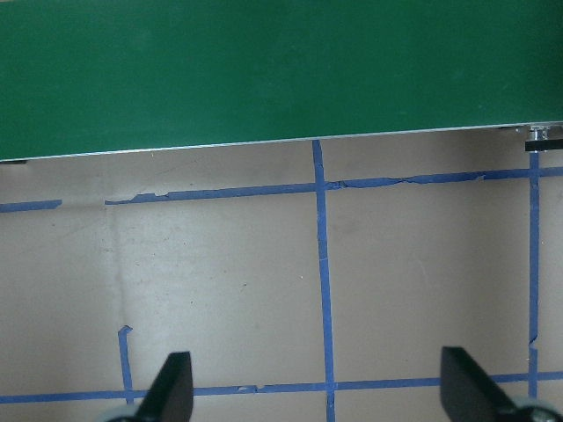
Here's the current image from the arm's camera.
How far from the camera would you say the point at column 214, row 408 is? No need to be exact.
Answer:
about 50 centimeters
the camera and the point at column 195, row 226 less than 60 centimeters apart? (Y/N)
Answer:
Y
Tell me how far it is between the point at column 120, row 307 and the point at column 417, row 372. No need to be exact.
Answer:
about 36 centimeters
